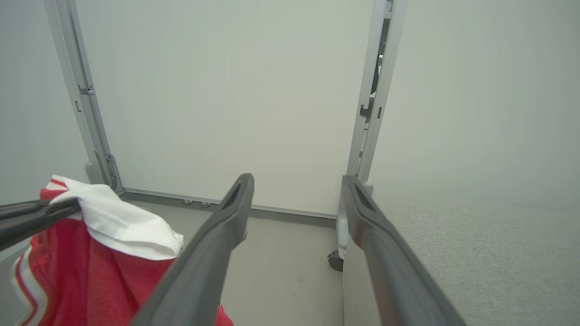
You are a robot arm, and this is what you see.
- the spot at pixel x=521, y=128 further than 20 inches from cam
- Yep.
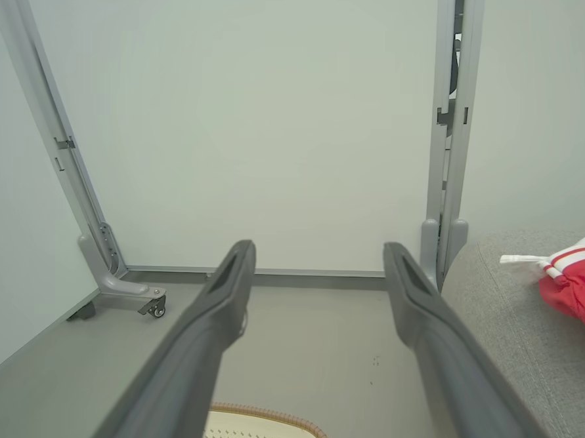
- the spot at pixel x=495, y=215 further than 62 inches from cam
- Nope.
